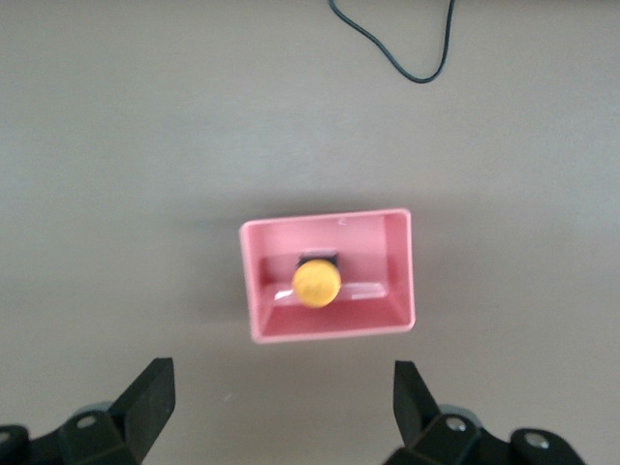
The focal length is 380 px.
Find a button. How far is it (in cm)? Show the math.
Position in the image: (317, 283)
Edges: (299, 300), (334, 265)
Size in pixels = √((334 - 299)² + (300 - 265)²) = 49 px
Real size ≈ 4.2 cm
Distance from the camera = focal length × real size / size in pixels = 380 × 4.2 / 49 = 32.6 cm
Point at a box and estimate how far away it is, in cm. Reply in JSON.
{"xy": [402, 263], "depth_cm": 35.2}
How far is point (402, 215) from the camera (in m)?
0.332
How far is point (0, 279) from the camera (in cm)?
38.9
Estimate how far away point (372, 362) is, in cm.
40.9
